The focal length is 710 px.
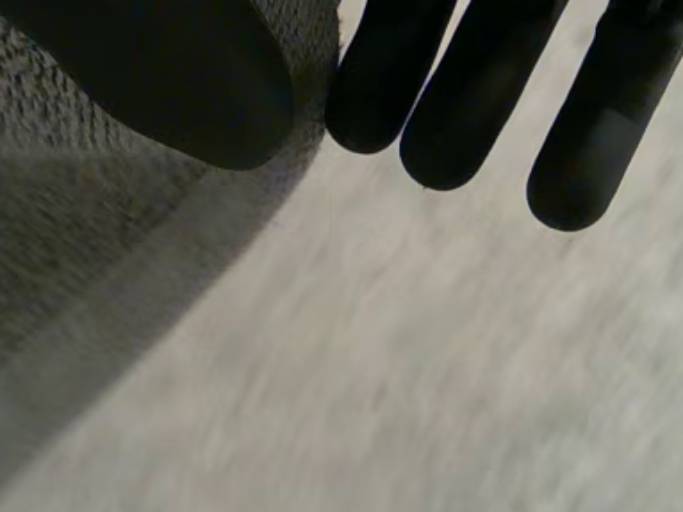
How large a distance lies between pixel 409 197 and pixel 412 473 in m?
0.23

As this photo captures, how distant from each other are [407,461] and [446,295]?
0.14 metres

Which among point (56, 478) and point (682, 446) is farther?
point (682, 446)

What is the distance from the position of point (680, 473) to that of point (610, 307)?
0.510 ft

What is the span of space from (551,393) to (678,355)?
132 mm

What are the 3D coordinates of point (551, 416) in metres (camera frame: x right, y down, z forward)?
(0.179, 0.135, 0.602)

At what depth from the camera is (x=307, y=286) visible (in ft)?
1.87

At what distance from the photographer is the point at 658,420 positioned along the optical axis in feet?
2.04

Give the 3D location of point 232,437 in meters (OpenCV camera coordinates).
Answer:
(-0.082, 0.137, 0.543)

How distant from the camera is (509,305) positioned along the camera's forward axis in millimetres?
606

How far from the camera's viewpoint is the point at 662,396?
62.7 centimetres

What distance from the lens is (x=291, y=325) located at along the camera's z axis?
564 millimetres

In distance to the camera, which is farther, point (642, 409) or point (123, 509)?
point (642, 409)

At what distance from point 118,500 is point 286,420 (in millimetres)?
132

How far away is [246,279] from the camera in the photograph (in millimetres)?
560

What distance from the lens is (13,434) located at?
51.1cm

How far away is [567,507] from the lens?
23.40 inches

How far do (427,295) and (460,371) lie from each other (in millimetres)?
69

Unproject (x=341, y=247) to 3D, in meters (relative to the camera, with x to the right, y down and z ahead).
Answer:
(0.000, -0.008, 0.580)

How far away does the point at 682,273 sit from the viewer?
0.65 meters
